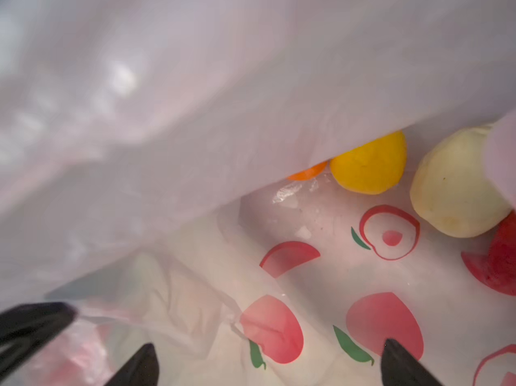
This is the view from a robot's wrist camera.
Input: Suppose an object were set at the exact midpoint of the pale fruit at pixel (x=455, y=198) and the round yellow toy fruit at pixel (x=366, y=169). Would it show up left of the pale fruit at pixel (x=455, y=198) in the image?
Output: Yes
Input: If the arm must grab whichever item is horizontally nearer the right edge of the image, which does it take, the pale fruit at pixel (x=455, y=198) or the round yellow toy fruit at pixel (x=366, y=169)?
Output: The pale fruit
